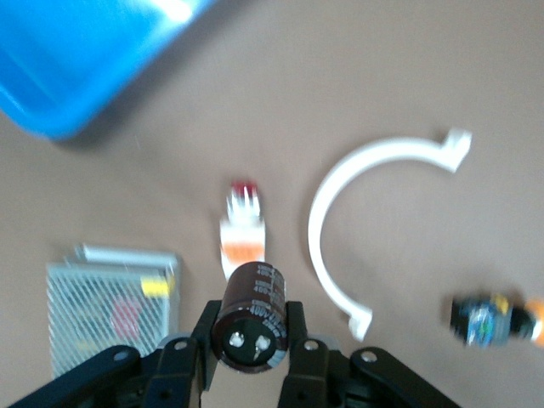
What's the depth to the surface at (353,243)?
Roughly 30.5 cm.

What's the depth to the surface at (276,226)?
Roughly 30.0 cm.

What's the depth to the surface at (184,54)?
Roughly 27.1 cm.

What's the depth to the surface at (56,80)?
Roughly 27.1 cm.

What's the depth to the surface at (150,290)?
Roughly 26.7 cm.

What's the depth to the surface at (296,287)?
Roughly 31.1 cm.

